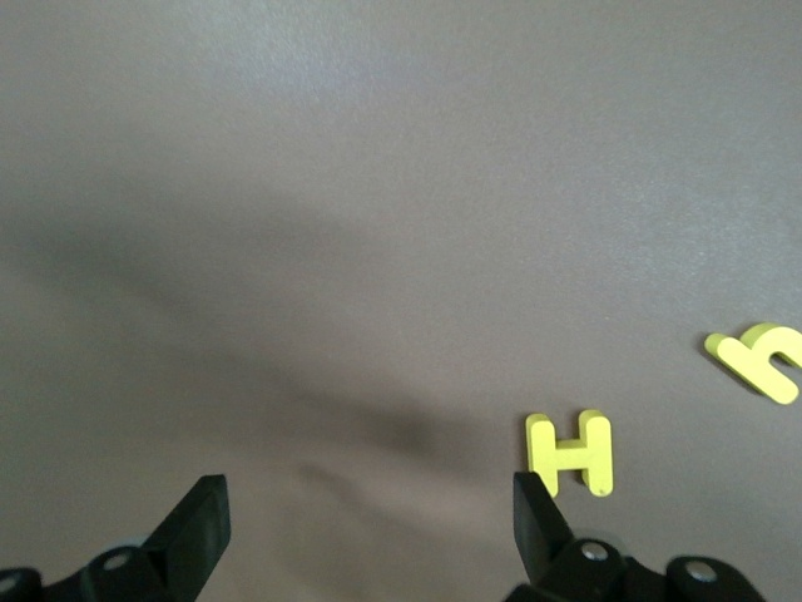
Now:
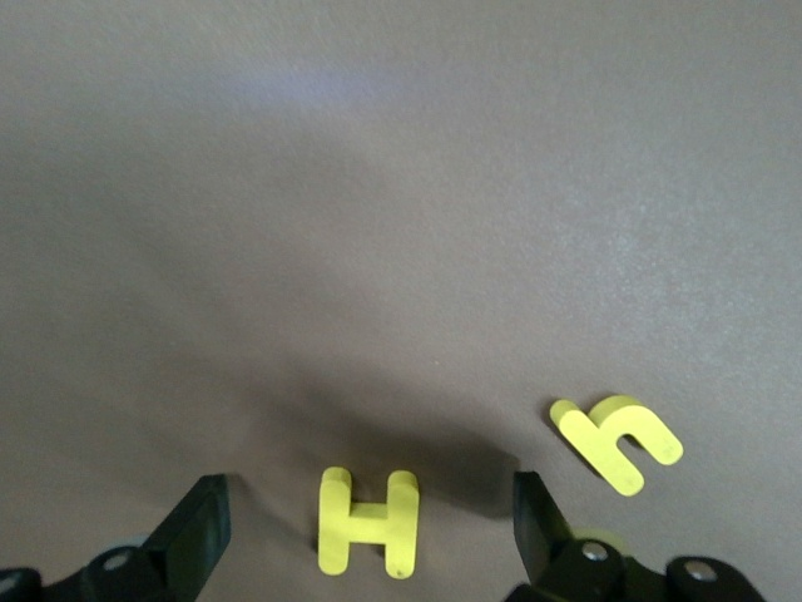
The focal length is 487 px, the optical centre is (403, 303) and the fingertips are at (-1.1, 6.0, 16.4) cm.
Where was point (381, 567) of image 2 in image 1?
[585, 488]
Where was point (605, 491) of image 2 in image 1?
[763, 404]
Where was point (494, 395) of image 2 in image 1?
[654, 338]
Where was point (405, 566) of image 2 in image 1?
[605, 485]
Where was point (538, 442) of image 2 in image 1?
[697, 371]
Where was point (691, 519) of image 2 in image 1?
out of view
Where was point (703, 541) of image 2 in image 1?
out of view
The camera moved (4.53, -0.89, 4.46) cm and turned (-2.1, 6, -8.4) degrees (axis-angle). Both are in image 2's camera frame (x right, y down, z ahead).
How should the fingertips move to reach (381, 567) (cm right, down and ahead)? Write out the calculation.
Match in image 1: (585, 488)
Lens distortion: small
With the camera's turn undone = (585, 488) rotated by (2.1, -6, 8.4) degrees = (501, 483)
Parallax in x = 501 - 381 = 120 px
Pixels from centre = 501 - 403 = 98 px
Depth = (focal length × move right - pixels from centre × move ahead) / parallax = (487 × 4.53 - 98 × 4.46) / 120 = (2206.11 - 437.08) / 120 = 1769.03 / 120 = 14.7 cm
Right of the camera = (x - centre x) × depth / focal length = (381 - 403) × 14.7 / 487 = -0.7 cm
Down from the camera = (y - centre y) × depth / focal length = (567 - 303) × 14.7 / 487 = 8.0 cm
Offset = (right, down, depth) - fingertips = (-0.7, 8.0, 14.7) - (-1.1, 6.0, 16.4) = (0.4, 2.0, -1.7) cm
Between the fingers? no
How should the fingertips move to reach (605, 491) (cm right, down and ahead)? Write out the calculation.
Match in image 1: (763, 404)
Lens distortion: small
With the camera's turn undone = (763, 404) rotated by (2.1, -6, 8.4) degrees = (672, 424)
Parallax in x = 672 - 605 = 67 px
Pixels from centre = 672 - 403 = 269 px
Depth = (focal length × move right - pixels from centre × move ahead) / parallax = (487 × 4.53 - 269 × 4.46) / 67 = (2206.11 - 1199.74) / 67 = 1006.37 / 67 = 15.0 cm
Right of the camera = (x - centre x) × depth / focal length = (605 - 403) × 15.0 / 487 = 6.2 cm
Down from the camera = (y - centre y) × depth / focal length = (491 - 303) × 15.0 / 487 = 5.8 cm
Offset = (right, down, depth) - fingertips = (6.2, 5.8, 15.0) - (-1.1, 6.0, 16.4) = (7.3, -0.2, -1.4) cm
Between the fingers? no
